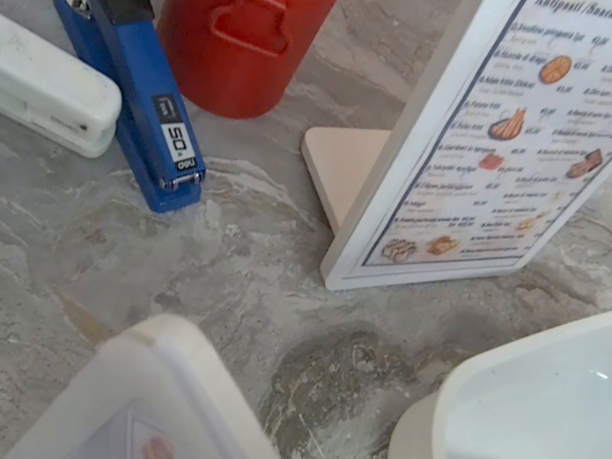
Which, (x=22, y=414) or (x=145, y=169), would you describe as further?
(x=145, y=169)

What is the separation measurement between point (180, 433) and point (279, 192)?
287 millimetres

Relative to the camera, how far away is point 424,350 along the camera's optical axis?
37.8 cm

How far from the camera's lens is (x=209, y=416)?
0.313 ft

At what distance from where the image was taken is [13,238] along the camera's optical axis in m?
0.300

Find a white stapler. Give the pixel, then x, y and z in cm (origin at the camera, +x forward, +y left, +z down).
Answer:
(16,72), at (29.7, 14.3, -7.0)

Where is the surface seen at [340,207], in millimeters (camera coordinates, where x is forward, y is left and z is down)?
(373, -20, -10)

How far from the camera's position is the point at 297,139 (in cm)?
40.2

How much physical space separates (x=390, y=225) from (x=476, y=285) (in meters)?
0.118

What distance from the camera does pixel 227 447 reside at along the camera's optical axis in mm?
94

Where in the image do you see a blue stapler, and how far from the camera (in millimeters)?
(135, 77), 317 millimeters

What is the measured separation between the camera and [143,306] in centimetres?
31.3

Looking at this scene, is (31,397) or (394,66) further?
(394,66)

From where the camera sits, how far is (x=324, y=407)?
332 millimetres

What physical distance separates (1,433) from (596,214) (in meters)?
0.461

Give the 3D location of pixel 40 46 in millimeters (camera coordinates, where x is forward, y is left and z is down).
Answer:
(306, 135, -85)

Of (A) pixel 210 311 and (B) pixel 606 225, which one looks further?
(B) pixel 606 225

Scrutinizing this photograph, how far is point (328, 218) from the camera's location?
369mm

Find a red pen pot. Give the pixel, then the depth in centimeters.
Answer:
[243,31], 32.3 centimeters

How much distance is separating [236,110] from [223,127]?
1.3cm
